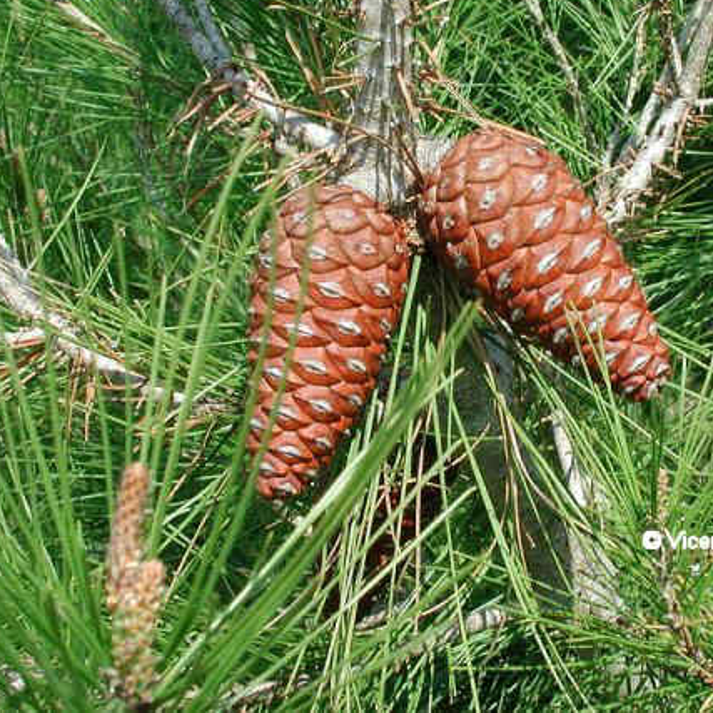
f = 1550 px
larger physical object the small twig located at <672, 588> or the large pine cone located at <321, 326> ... The large pine cone.
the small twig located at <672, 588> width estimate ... 0.3 inches.
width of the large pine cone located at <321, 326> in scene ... 2.3 inches.
